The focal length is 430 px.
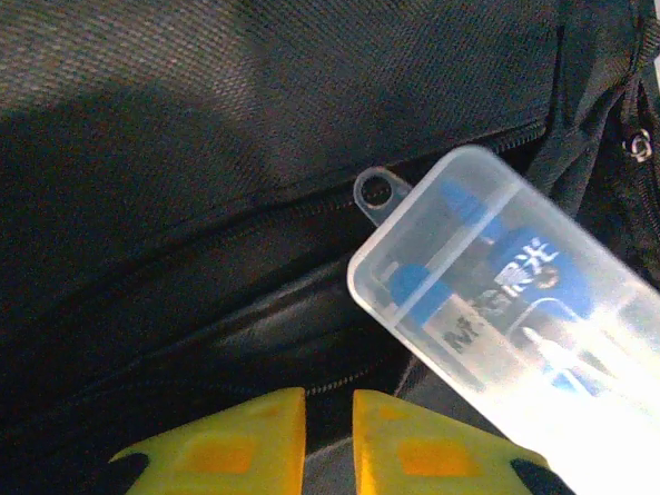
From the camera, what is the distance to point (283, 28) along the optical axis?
86 millimetres

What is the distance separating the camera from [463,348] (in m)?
0.093

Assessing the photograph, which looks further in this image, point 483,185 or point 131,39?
point 483,185

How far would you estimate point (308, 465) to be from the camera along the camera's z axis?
113 mm

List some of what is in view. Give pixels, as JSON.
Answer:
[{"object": "clear plastic case", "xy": [523, 310]}]

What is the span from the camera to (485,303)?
92 mm

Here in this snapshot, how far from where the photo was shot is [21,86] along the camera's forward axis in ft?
0.212

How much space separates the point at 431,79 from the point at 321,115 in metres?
0.031

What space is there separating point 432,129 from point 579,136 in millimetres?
68

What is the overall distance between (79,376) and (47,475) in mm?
20

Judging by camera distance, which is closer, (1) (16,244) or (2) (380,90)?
(1) (16,244)

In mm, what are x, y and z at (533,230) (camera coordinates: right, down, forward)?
(43, -3, 91)

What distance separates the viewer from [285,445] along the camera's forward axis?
0.067 m

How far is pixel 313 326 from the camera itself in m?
0.100

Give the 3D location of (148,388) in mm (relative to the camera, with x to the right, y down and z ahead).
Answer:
(-37, 29, 88)

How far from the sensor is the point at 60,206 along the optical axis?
0.075 meters

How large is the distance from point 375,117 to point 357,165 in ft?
0.039
